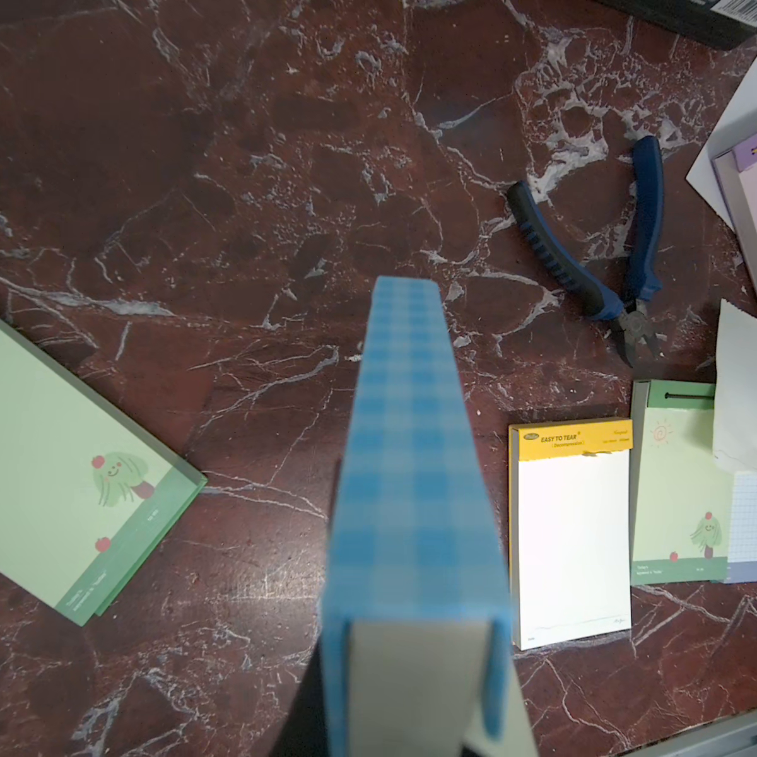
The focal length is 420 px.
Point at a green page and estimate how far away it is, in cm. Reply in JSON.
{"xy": [683, 490], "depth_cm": 32.1}
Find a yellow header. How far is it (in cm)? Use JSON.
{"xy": [578, 437], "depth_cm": 29.6}
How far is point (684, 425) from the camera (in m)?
0.318
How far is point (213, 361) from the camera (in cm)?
25.2
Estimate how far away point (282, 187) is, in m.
0.258
